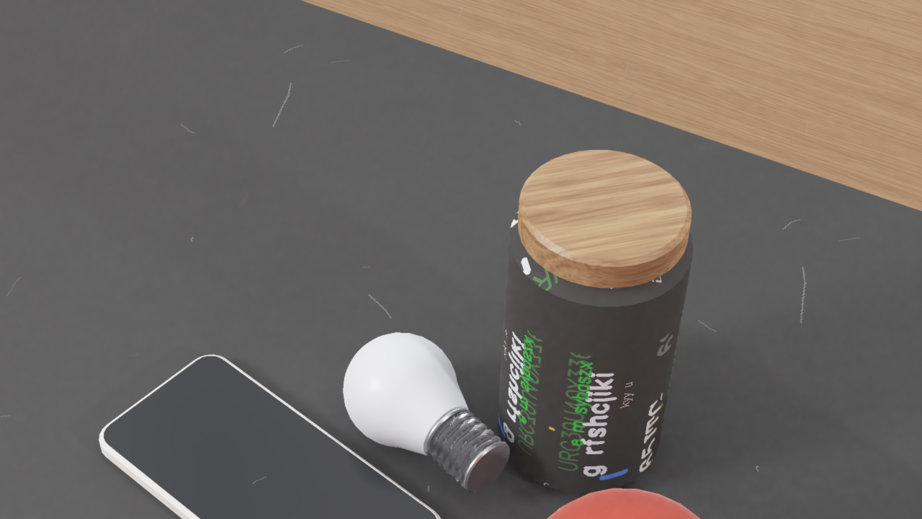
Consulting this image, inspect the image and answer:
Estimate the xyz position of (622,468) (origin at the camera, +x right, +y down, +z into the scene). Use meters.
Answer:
(0.067, 0.087, 0.665)

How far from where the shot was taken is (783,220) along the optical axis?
80.5 centimetres

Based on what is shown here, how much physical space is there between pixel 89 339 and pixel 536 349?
23.0 cm

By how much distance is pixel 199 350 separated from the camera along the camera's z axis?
73.2 centimetres

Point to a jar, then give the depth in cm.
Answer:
(592, 318), 59.7 cm

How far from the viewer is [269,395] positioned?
70.3 centimetres

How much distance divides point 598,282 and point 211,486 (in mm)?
194

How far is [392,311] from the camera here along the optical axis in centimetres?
75.3

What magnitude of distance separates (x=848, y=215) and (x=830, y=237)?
20 mm

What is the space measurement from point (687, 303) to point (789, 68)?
1.553 m

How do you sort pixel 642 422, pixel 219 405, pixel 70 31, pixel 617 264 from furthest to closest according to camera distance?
pixel 70 31
pixel 219 405
pixel 642 422
pixel 617 264

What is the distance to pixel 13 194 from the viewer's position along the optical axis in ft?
2.636

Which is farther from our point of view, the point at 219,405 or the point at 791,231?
the point at 791,231

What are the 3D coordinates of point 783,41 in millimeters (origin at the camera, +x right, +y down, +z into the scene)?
(462, -312, 2291)

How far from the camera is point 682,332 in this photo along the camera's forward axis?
74.7cm

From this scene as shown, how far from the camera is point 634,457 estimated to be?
665mm

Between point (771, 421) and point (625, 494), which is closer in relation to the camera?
point (625, 494)

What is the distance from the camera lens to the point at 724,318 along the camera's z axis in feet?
2.475
